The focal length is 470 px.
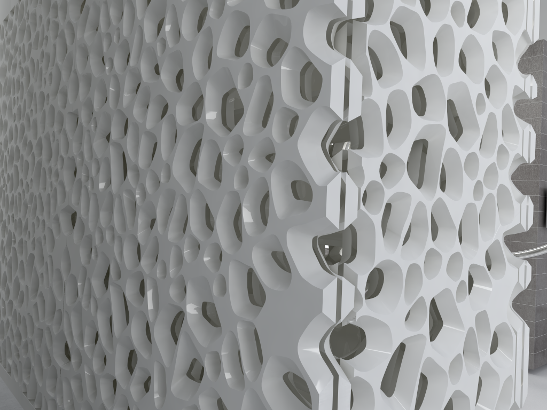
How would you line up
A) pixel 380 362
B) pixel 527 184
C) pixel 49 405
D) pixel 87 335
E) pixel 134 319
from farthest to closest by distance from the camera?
pixel 527 184 → pixel 49 405 → pixel 87 335 → pixel 134 319 → pixel 380 362

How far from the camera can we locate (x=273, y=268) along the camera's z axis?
54.2 inches

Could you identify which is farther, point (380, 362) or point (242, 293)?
point (242, 293)

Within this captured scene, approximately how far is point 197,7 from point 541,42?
3.49m

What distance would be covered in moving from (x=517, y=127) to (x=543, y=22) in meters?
5.27

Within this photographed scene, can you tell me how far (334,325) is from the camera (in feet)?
4.26

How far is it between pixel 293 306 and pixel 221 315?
34 centimetres

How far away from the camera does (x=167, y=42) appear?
6.08 feet

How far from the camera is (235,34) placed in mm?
1573

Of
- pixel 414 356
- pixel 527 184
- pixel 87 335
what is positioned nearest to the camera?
pixel 414 356

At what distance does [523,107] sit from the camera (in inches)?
162

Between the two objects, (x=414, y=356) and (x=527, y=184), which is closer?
(x=414, y=356)

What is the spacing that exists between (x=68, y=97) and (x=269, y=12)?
6.09 ft

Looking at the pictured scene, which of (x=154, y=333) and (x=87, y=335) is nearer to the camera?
(x=154, y=333)

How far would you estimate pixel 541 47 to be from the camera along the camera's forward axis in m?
4.03

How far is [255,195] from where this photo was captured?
144 cm

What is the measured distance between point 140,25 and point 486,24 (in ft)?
4.59

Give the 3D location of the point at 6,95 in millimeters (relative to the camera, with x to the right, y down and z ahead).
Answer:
(-2351, -961, 4166)

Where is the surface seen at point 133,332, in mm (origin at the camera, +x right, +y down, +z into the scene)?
(-595, 542, 2009)

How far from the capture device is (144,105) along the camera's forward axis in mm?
2085

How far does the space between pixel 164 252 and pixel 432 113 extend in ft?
3.54

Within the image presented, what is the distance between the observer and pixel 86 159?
2.52m

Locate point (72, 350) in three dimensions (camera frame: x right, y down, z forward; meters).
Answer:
(-1.08, 0.79, 2.56)
